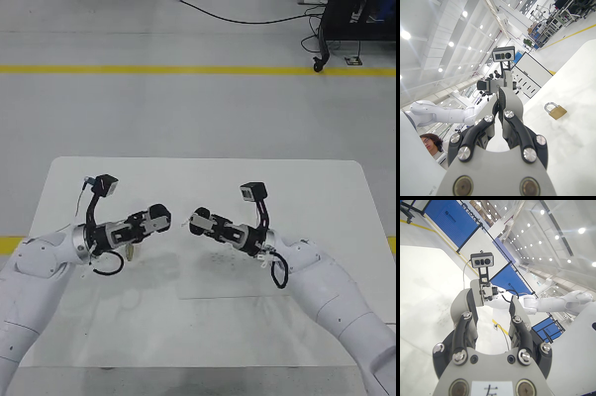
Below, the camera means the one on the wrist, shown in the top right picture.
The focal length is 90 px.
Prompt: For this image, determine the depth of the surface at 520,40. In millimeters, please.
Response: ~5799 mm

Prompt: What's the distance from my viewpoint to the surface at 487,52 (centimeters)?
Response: ~606.4 cm

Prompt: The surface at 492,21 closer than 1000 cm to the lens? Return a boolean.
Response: true

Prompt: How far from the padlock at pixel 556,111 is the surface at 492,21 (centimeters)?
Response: ~615.7 cm

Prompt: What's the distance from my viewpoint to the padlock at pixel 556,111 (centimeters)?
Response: ~28.9 cm

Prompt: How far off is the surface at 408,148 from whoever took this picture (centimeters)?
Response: ~29.1 cm

